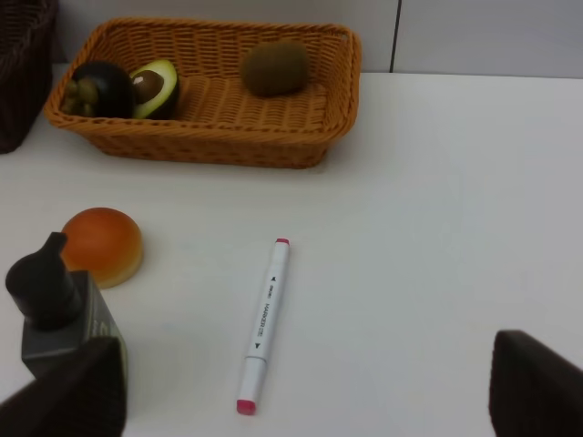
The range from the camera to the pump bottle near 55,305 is 31.0 cm.
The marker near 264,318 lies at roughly 42.6 cm from the camera.
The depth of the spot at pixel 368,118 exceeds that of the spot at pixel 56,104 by 8.7 cm.
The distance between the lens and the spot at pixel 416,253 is 48.0 cm.
